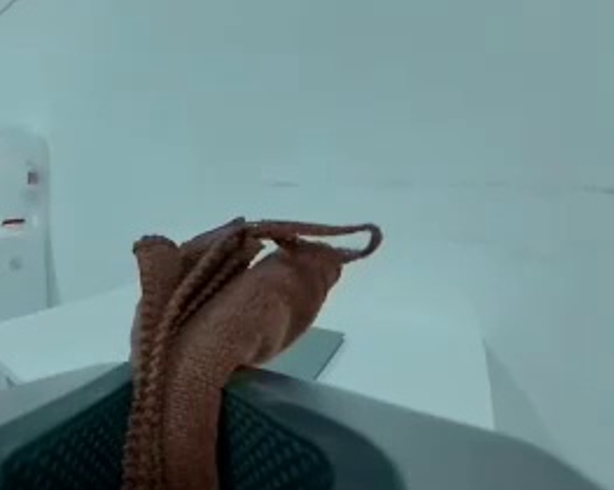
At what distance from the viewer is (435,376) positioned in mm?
622

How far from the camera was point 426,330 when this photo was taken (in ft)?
2.604

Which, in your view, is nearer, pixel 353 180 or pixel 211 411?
pixel 211 411

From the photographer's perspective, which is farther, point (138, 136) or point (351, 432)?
point (138, 136)

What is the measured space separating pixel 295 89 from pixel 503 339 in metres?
0.722

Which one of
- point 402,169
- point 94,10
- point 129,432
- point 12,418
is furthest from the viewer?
point 94,10

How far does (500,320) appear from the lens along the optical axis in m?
0.752

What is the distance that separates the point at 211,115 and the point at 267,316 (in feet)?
3.067

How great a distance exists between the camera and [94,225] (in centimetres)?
117.6

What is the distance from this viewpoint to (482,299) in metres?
0.761

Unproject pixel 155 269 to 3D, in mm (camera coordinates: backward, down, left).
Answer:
(-97, 8, 43)

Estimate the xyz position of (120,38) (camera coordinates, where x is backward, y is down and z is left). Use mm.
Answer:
(-997, -741, 627)

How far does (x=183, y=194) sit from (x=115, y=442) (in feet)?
3.232

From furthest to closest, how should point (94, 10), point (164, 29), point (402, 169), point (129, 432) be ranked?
point (94, 10)
point (164, 29)
point (402, 169)
point (129, 432)

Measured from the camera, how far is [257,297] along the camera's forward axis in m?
0.104

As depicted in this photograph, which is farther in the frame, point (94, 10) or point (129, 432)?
point (94, 10)

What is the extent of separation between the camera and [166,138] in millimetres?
986

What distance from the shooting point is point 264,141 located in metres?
0.878

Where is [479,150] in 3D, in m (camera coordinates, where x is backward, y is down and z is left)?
(-0.718, -0.180, -0.357)

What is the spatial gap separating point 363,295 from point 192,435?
30.76 inches

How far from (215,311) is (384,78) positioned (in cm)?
78.6

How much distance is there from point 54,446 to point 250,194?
2.886 ft

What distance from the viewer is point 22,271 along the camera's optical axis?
3.967ft
